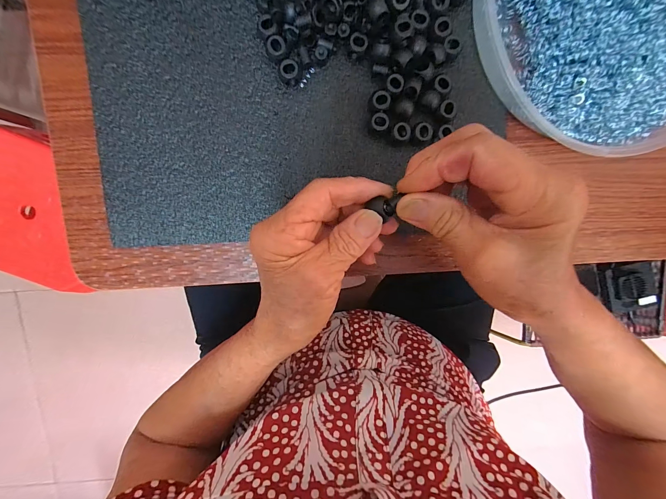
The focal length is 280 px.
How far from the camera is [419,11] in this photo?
0.216 meters

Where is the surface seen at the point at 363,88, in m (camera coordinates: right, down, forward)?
(0.025, -0.132, 0.233)

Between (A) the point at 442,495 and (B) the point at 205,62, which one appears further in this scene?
(B) the point at 205,62

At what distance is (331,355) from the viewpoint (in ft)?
0.944

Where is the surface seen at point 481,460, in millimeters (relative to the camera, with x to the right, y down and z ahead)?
(105, 149, 201)

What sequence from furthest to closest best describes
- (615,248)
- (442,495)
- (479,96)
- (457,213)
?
(615,248), (479,96), (442,495), (457,213)

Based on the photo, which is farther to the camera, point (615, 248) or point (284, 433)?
point (615, 248)

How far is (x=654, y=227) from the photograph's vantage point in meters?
0.266

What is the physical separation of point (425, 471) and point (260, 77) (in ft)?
1.042

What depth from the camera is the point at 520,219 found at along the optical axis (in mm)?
132

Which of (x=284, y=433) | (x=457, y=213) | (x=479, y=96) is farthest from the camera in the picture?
(x=479, y=96)

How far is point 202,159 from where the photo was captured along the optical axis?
0.236 m

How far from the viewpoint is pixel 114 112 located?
0.230 meters

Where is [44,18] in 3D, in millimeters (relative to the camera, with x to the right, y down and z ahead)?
(-235, -188, 232)

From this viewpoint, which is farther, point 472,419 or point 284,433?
point 472,419

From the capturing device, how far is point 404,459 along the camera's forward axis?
8.07 inches

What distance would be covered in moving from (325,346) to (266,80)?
10.24 inches

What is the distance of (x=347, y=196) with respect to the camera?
167 millimetres

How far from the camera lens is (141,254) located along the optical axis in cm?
25.5

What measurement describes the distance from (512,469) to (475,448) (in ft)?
0.094

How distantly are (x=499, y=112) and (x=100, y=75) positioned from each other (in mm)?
326

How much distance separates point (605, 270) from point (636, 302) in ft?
0.263

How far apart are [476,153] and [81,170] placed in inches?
11.93
